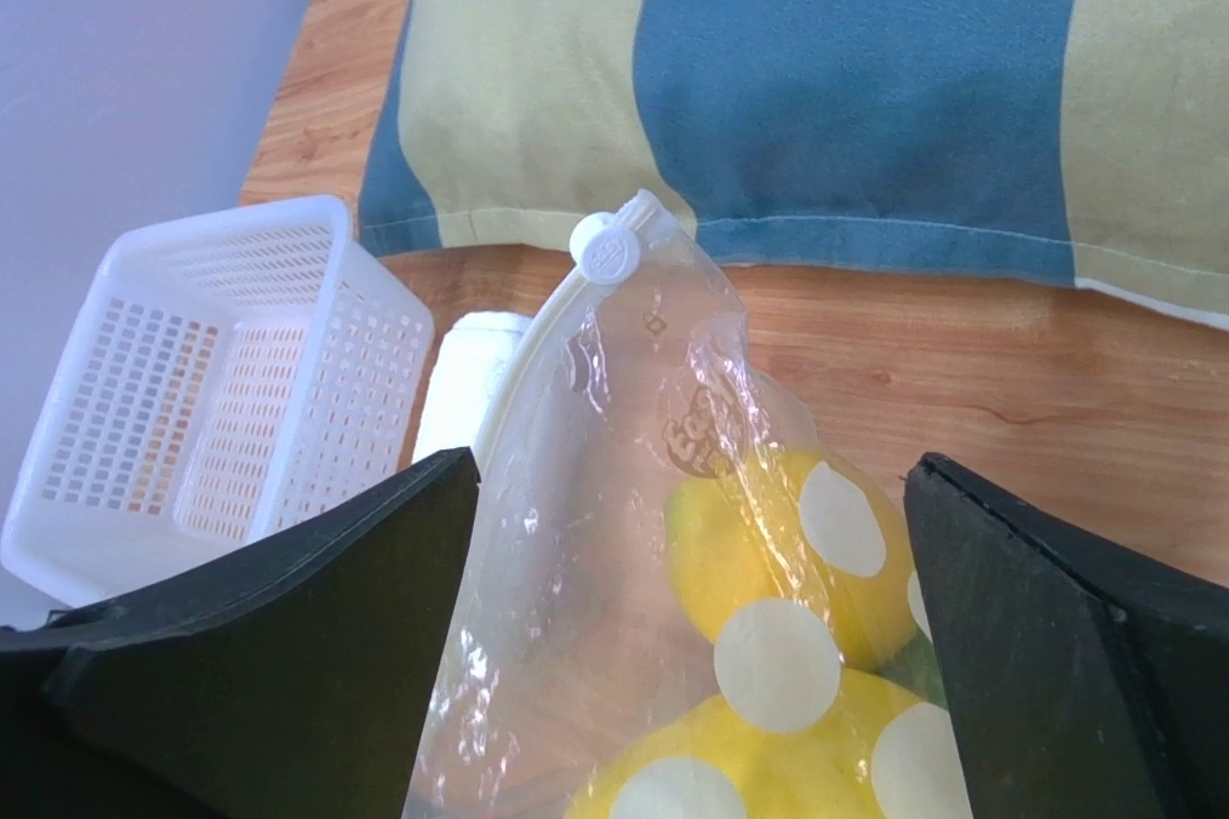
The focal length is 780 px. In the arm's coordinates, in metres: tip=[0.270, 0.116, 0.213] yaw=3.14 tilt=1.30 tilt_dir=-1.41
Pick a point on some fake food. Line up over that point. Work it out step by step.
Fake food: pixel (778, 538)
Where the gripper would land: (792, 514)
Error right in the image ≈ -0.004 m
Error up in the image ≈ -0.006 m
Image right, in the arm's axes = (cos(yaw), sin(yaw)) = (cos(3.14), sin(3.14)) = (-1.000, 0.002)
Image up, in the arm's axes = (-sin(yaw), cos(yaw)) = (-0.002, -1.000)
Move = error right × image right + error up × image up = -0.004 × (-1.000, 0.002) + (-0.006) × (-0.002, -1.000) = (0.004, 0.006) m
New position = tip + move = (0.270, 0.116) + (0.004, 0.006) = (0.274, 0.122) m
Distance to move = √(0.004² + 0.006²) = 0.007 m
Lined up to begin with (within 0.02 m)? 0.007 < 0.02, so yes
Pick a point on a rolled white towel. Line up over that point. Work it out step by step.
Rolled white towel: pixel (469, 374)
Where the gripper would land: (792, 514)
Error right in the image ≈ -0.218 m
Error up in the image ≈ 0.114 m
Image right, in the arm's axes = (cos(yaw), sin(yaw)) = (cos(3.14), sin(3.14)) = (-1.000, 0.002)
Image up, in the arm's axes = (-sin(yaw), cos(yaw)) = (-0.002, -1.000)
Move = error right × image right + error up × image up = -0.218 × (-1.000, 0.002) + 0.114 × (-0.002, -1.000) = (0.218, -0.114) m
New position = tip + move = (0.270, 0.116) + (0.218, -0.114) = (0.488, 0.002) m
Distance to move = √(0.218² + (-0.114)²) = 0.246 m
Lined up to begin with (within 0.02 m)? 0.246 ≥ 0.02, so no
